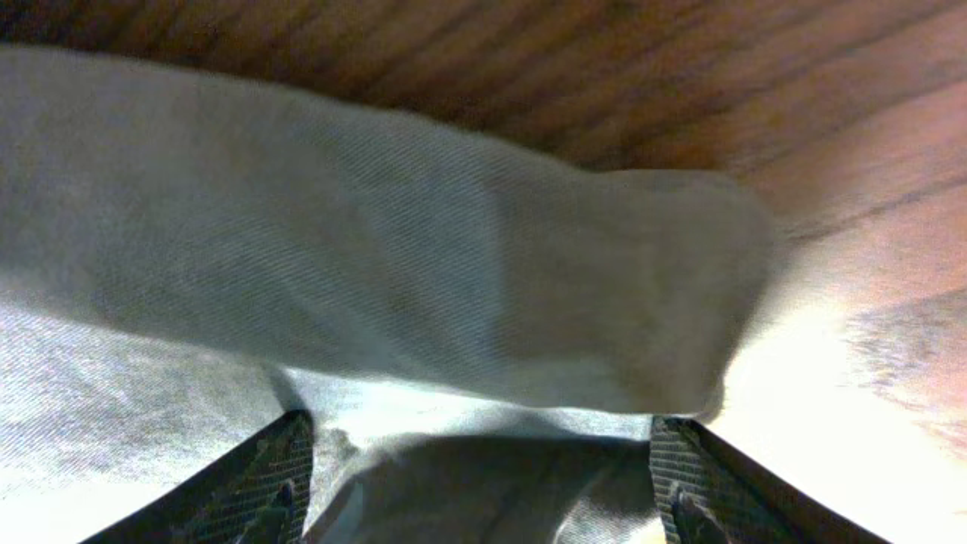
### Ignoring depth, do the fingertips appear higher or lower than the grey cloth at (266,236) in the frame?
lower

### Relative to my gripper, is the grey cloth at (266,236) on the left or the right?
left

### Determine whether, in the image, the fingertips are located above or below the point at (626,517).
above

